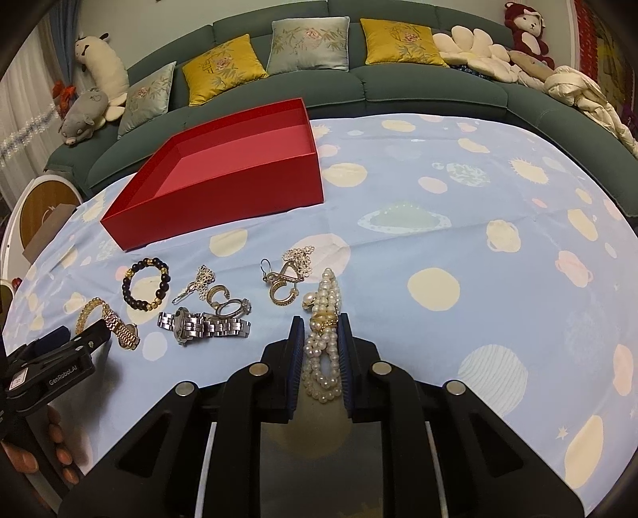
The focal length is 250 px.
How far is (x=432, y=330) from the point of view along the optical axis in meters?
0.12

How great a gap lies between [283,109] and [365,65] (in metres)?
0.92

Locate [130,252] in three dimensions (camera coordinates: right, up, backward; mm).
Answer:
(-212, 7, -217)

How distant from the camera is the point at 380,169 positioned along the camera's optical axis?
0.780ft

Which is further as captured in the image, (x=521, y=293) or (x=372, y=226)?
(x=372, y=226)

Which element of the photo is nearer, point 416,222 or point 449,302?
point 449,302

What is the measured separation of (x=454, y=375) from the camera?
0.10 meters

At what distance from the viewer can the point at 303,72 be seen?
88.0cm

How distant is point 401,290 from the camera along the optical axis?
146 millimetres

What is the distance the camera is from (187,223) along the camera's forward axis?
0.678 ft

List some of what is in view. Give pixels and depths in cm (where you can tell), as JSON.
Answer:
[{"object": "pearl bracelet", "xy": [325, 351]}, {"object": "green sofa", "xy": [399, 84], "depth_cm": 70.4}]

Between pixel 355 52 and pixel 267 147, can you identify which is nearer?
pixel 267 147

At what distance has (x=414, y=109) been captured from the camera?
0.74 meters

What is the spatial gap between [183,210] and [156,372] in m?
0.14

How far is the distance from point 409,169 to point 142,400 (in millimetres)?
310

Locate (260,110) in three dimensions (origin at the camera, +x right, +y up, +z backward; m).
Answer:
(-0.094, 0.239, -0.335)

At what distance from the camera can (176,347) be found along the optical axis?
5.48 inches

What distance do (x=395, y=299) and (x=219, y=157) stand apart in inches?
12.74
